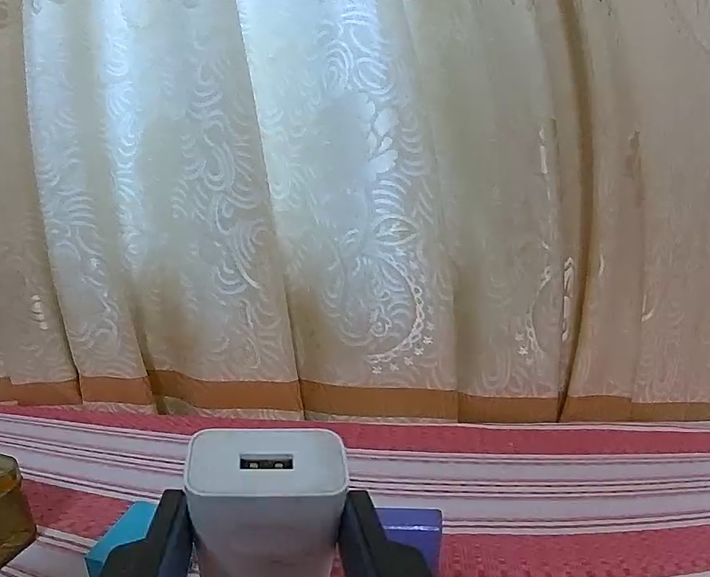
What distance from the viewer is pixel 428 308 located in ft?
1.463

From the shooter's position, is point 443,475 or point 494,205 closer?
point 443,475

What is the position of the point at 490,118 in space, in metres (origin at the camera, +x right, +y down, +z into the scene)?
(0.127, -0.158, 0.424)

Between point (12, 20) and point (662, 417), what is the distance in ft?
2.736

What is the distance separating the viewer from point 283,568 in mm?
104

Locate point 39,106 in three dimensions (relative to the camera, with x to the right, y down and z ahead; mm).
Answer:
(-301, -201, 399)

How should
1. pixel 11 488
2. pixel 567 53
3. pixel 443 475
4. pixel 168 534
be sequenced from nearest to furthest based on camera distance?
pixel 168 534 → pixel 11 488 → pixel 443 475 → pixel 567 53

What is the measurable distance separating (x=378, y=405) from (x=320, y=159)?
9.37 inches

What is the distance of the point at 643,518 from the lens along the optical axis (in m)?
0.286

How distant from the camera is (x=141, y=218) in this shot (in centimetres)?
47.2

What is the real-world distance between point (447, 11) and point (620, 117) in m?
0.184

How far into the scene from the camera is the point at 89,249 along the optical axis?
1.410 ft

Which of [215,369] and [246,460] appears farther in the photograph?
[215,369]

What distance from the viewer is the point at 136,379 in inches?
18.27

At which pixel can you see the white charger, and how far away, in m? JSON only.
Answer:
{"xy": [267, 506], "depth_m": 0.098}

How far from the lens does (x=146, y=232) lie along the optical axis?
469 mm

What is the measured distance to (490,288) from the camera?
17.80 inches

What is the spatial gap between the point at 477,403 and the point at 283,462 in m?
0.392
